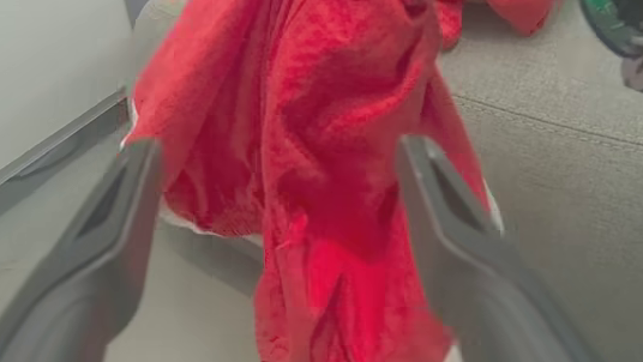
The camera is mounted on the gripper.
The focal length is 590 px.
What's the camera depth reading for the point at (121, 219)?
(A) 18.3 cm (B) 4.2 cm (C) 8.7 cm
(C) 8.7 cm
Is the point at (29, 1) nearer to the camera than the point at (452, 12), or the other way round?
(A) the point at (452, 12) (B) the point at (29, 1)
(A) the point at (452, 12)
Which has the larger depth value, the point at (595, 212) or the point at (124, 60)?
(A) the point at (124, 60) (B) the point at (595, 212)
(A) the point at (124, 60)
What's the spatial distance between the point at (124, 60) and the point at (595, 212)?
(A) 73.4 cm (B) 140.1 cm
(A) 73.4 cm
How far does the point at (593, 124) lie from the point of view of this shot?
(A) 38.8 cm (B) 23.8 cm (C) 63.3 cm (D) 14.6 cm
(A) 38.8 cm
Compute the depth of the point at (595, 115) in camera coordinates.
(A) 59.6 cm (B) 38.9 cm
(B) 38.9 cm
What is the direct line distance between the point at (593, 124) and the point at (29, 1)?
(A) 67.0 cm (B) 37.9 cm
(A) 67.0 cm
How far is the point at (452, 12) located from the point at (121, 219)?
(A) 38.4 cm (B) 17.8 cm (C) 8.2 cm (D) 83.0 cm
(A) 38.4 cm
